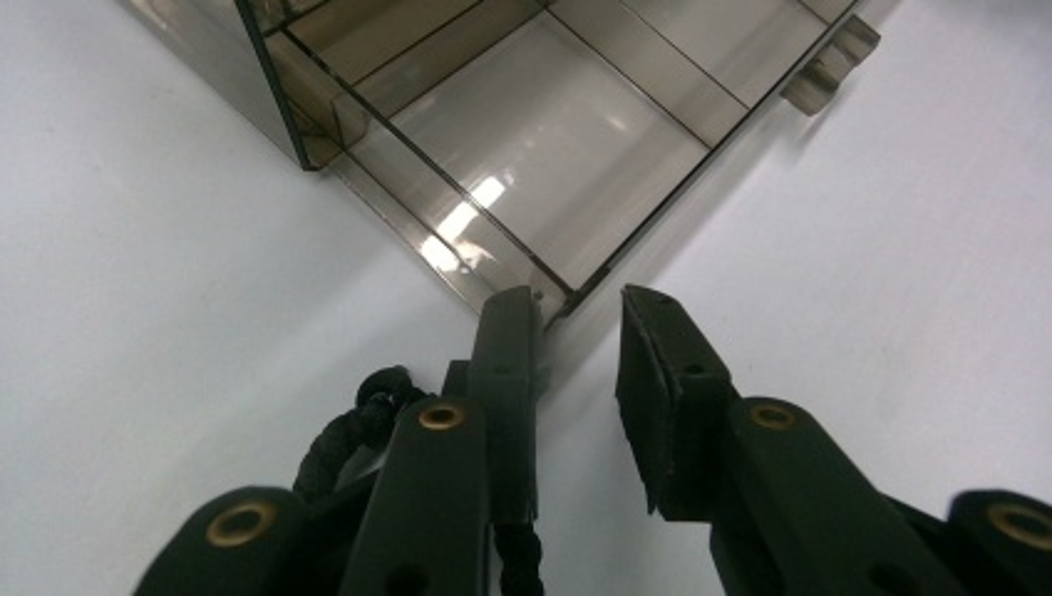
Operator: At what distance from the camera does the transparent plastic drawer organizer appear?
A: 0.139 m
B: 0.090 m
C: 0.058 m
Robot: A
